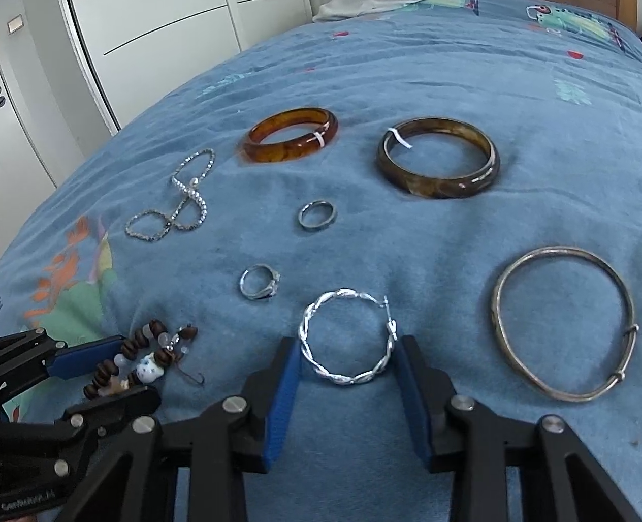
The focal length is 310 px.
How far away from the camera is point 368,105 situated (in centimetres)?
24.2

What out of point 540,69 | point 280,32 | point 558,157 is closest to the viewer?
point 558,157

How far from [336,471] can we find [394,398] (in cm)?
3.2

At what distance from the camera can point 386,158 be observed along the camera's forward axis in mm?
172

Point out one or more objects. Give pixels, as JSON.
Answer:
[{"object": "silver chain", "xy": [190, 196]}, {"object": "amber bangle", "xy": [282, 150]}, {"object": "twisted silver hoop", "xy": [338, 376]}, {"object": "dark brown bangle", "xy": [434, 188]}, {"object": "thin silver bangle", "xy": [498, 313]}]

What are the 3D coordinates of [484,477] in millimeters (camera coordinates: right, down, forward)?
(33, 46, 47)

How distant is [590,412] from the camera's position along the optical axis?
6.6 cm

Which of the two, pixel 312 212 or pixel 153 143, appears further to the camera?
pixel 153 143

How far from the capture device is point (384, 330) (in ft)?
0.37

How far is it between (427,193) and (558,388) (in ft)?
0.37

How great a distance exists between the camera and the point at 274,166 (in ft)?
0.67

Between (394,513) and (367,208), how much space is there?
13.7 centimetres

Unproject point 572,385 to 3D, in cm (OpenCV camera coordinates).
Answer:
(8.6, 4.4, 7.5)

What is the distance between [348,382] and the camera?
10.5 centimetres

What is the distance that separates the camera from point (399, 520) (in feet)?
0.23

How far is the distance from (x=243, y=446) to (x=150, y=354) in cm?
9.7

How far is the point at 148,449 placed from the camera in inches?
2.26

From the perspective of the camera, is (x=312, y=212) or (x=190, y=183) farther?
(x=190, y=183)
